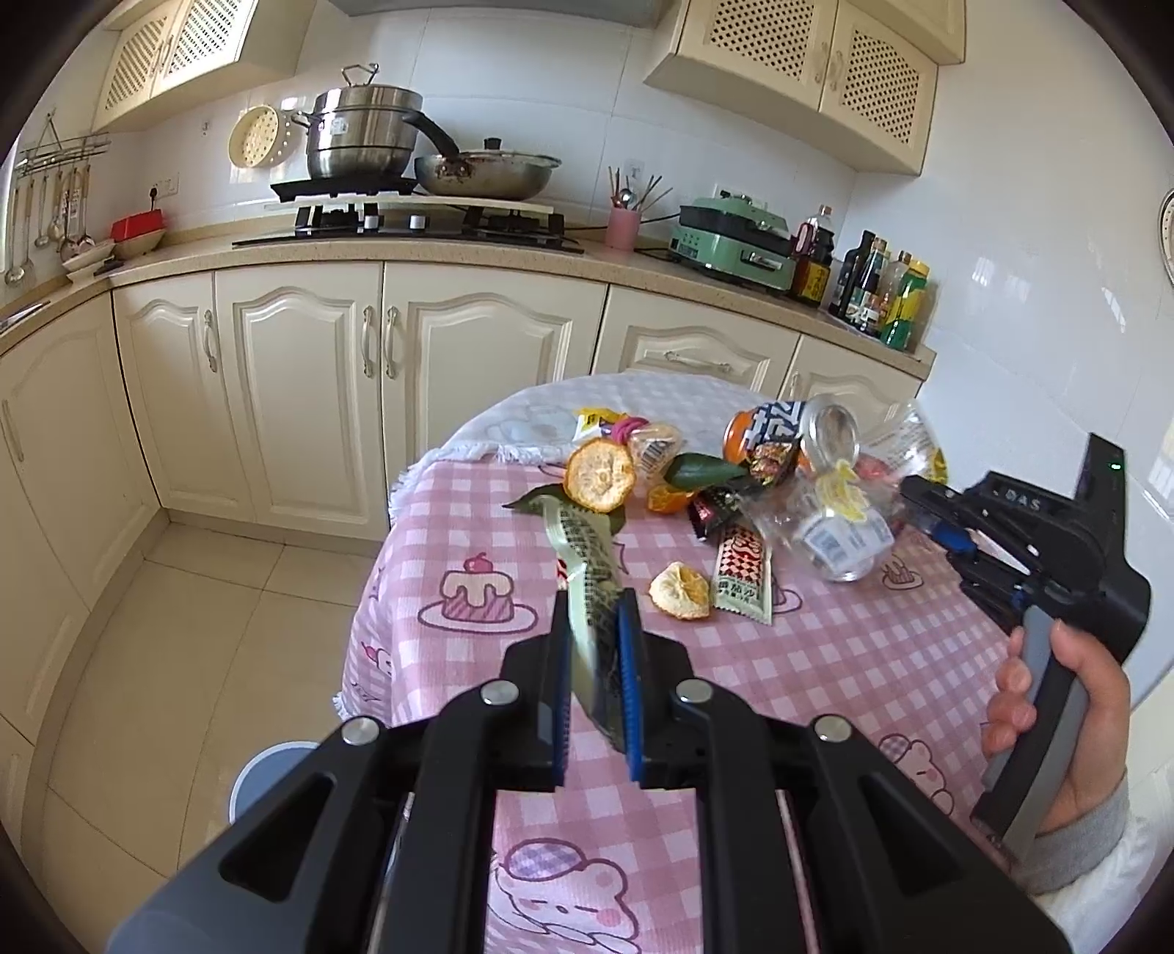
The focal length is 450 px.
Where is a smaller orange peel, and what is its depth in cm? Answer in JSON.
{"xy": [681, 591], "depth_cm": 22.6}
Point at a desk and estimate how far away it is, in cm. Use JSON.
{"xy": [808, 661], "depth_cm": 21.0}
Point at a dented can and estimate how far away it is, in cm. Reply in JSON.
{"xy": [830, 441], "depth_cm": 23.3}
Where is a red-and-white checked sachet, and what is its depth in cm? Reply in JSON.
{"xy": [745, 577], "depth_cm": 25.3}
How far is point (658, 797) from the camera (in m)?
0.14
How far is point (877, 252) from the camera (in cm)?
85.9
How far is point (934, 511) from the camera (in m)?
0.20
